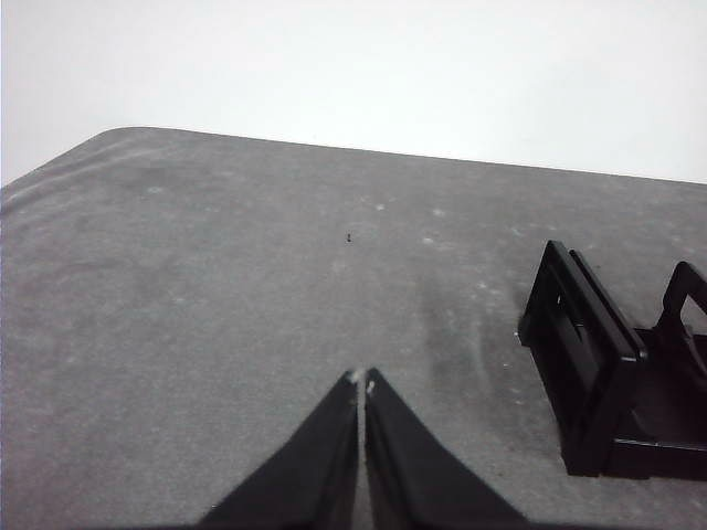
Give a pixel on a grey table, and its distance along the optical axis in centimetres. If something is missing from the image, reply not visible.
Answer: (222, 277), 39.9 cm
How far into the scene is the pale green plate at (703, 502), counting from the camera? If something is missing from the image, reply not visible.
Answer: not visible
